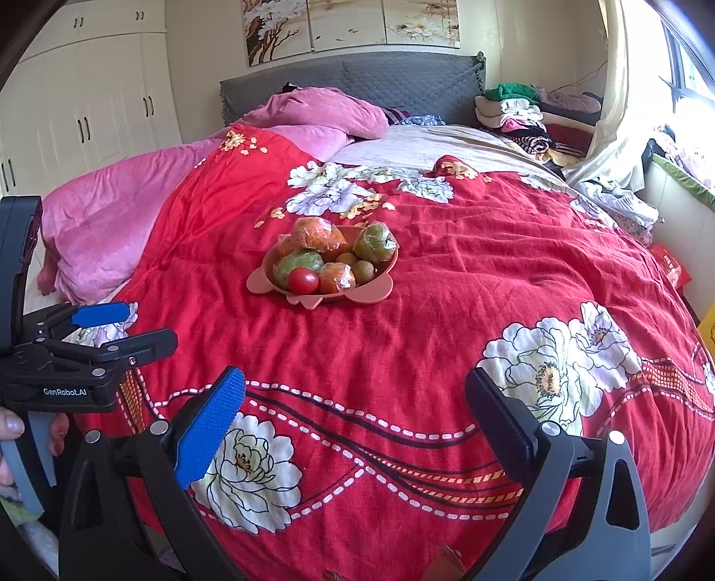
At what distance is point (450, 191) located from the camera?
454 mm

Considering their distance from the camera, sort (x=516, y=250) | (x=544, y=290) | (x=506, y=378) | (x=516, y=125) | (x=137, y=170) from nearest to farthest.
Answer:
(x=506, y=378) < (x=544, y=290) < (x=516, y=250) < (x=137, y=170) < (x=516, y=125)

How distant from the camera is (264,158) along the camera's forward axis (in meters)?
0.507

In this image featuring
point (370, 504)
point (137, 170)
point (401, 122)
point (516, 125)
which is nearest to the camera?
point (370, 504)

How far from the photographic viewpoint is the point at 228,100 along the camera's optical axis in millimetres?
1733

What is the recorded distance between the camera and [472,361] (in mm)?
190

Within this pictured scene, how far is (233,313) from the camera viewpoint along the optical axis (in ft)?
0.870

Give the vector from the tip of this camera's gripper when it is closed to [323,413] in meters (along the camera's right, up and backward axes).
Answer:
(-0.023, -0.048, -0.052)

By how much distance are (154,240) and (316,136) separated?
558 millimetres

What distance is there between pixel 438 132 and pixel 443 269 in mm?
1299

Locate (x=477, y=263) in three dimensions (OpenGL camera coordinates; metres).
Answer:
(0.136, 0.035, -0.282)

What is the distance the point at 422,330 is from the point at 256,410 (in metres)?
0.146

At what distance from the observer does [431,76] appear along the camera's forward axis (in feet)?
4.843

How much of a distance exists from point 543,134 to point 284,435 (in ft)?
6.026

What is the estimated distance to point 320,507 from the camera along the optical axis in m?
0.131

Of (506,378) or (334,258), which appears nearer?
(506,378)

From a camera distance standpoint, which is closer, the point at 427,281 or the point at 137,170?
the point at 427,281

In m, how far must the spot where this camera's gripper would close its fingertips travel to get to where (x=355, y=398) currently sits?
0.069

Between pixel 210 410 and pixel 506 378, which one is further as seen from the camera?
pixel 506 378

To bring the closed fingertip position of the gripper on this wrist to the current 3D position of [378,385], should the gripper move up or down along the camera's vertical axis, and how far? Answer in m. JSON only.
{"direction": "down", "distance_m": 0.030}

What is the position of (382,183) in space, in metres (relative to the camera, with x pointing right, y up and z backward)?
(0.054, 0.206, -0.483)

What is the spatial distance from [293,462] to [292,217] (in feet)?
1.142

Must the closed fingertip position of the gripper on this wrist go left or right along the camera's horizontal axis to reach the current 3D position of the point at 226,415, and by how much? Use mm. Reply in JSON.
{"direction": "left", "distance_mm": 51}

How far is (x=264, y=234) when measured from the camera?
365mm

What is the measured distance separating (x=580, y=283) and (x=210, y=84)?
2937mm

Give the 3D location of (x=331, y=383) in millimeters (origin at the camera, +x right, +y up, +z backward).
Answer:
(-17, -67, -199)

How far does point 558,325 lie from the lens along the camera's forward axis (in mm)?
188
